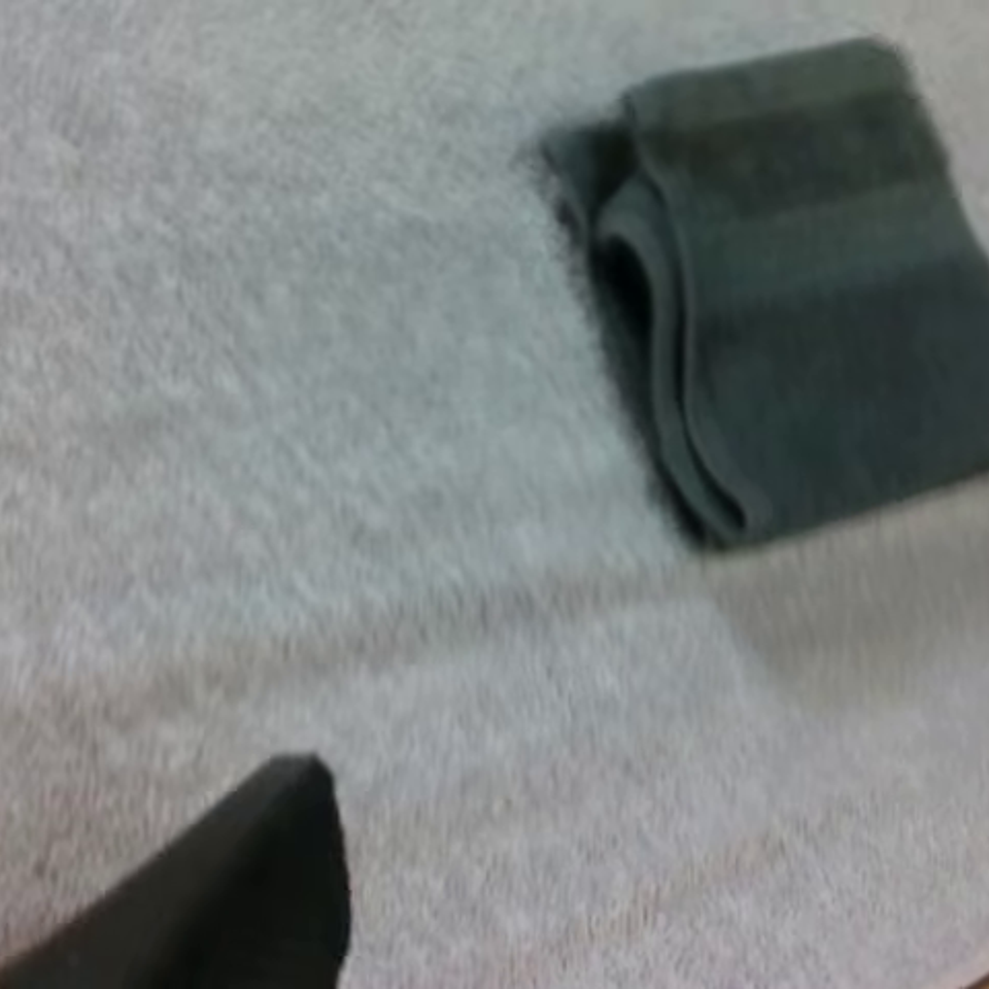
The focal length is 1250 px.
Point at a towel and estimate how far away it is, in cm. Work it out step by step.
Position in the image: (800, 277)
Opposite edges: (719, 68), (877, 506)
Apparent span = √((877 - 719)² + (506 - 68)²) = 466 px
True span ≈ 15.1 cm
Depth = focal length · true span / apparent span = 1250 · 15.1 / 466 = 40.5 cm
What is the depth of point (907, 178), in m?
0.44
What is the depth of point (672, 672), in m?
0.35
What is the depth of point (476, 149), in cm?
36.1
